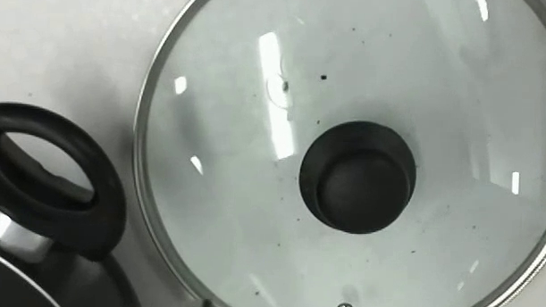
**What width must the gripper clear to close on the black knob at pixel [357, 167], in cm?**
About 6.2 centimetres

